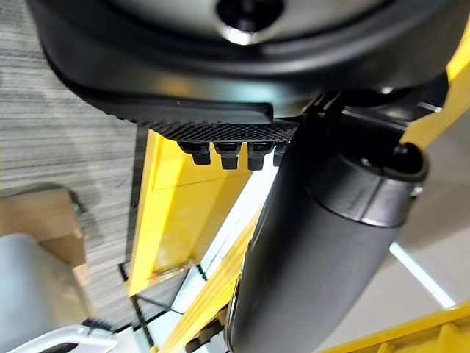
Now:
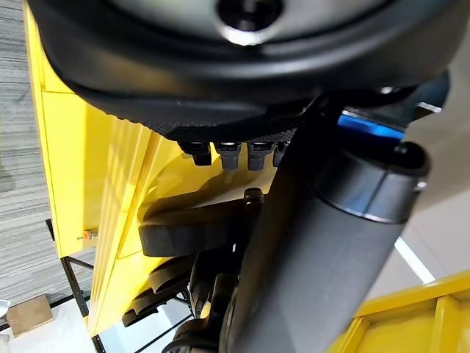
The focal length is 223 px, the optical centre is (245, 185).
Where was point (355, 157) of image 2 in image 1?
on the gripper
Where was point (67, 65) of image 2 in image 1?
on the gripper
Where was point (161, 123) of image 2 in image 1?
on the gripper
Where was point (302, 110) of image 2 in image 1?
on the gripper
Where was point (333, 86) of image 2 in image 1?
on the gripper
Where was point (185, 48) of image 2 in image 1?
on the gripper
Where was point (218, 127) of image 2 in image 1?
on the gripper
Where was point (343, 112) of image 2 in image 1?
on the gripper
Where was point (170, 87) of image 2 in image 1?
on the gripper
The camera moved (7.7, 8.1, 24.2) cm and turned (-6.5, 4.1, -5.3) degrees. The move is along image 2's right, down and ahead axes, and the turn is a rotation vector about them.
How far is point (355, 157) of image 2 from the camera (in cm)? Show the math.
Same point in image 1: it moves with the camera, so can't triangulate
Depth by eye ≈ 4.7 cm
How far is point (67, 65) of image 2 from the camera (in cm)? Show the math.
Same point in image 1: it moves with the camera, so can't triangulate
Depth by eye ≈ 5.0 cm
